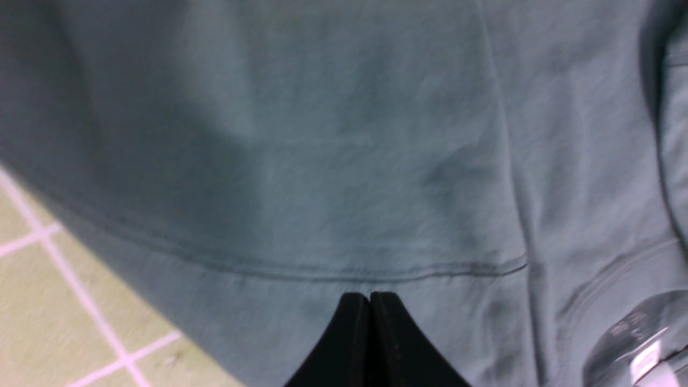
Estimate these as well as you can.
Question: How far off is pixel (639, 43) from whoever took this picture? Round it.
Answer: About 20 cm.

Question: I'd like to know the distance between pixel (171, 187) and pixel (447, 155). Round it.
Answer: I'd say 10 cm.

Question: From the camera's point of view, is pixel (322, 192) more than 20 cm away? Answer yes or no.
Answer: No

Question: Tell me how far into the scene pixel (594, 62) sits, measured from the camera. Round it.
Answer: 19 cm from the camera.

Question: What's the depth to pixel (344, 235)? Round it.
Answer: Looks like 17 cm.

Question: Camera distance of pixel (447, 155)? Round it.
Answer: 18 cm.

